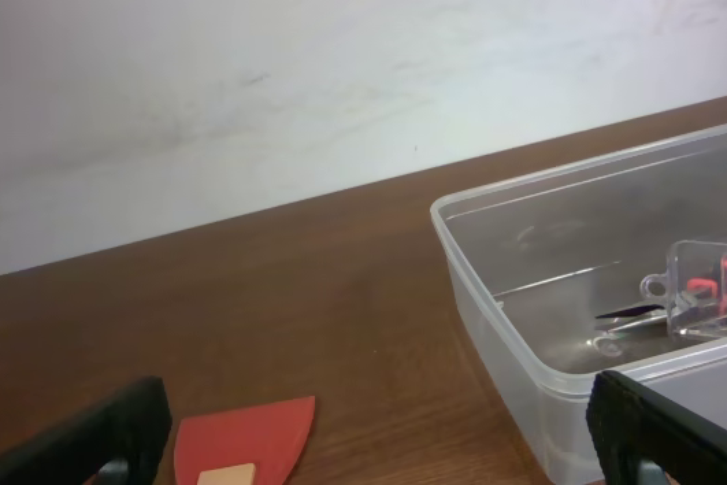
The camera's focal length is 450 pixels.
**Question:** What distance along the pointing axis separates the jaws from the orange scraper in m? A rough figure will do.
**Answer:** 0.13

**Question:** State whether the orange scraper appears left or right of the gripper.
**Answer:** left

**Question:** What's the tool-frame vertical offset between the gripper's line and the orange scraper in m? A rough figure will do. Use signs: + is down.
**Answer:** 0.17

